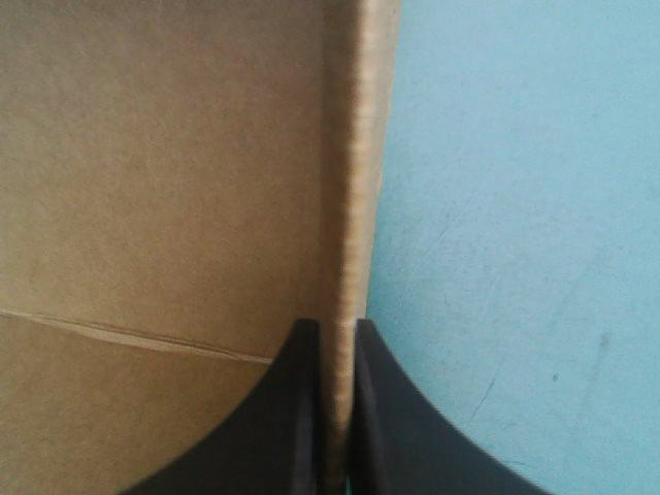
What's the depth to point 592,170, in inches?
Roughly 13 in.

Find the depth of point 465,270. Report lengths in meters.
Roughly 0.32 m from the viewpoint.

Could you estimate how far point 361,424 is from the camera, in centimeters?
The camera is 9 cm from point 361,424.

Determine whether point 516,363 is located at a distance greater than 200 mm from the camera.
yep

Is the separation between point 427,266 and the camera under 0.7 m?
yep

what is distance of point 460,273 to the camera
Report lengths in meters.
It's 0.32 m away.

